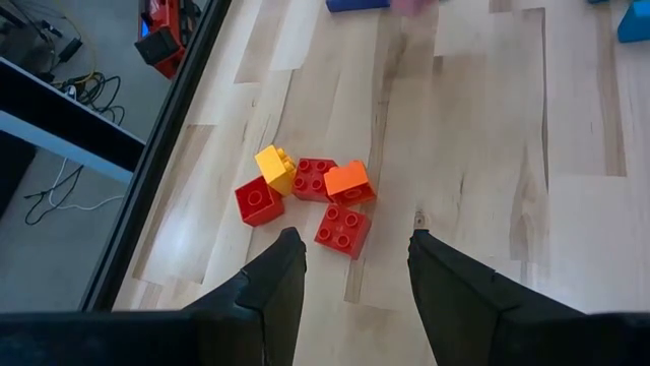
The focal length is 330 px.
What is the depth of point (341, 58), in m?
0.34
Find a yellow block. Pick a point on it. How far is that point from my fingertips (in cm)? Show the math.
Where the fingertips would meet: pixel (358, 243), depth ~ 11.0 cm
Yellow block: pixel (276, 164), depth ~ 27.3 cm
Ahead = object depth - fingertip depth = 27.3 - 11.0 = 16.3 cm
Right of the fingertips ~ -5.2 cm
Down from the fingertips ~ -3.7 cm
Straight-line distance = sqrt(ahead**2 + right**2 + down**2) = sqrt(16.3**2 + (-5.2)**2 + (-3.7)**2) = 17.5 cm
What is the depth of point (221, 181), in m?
0.33
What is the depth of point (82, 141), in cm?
101.3
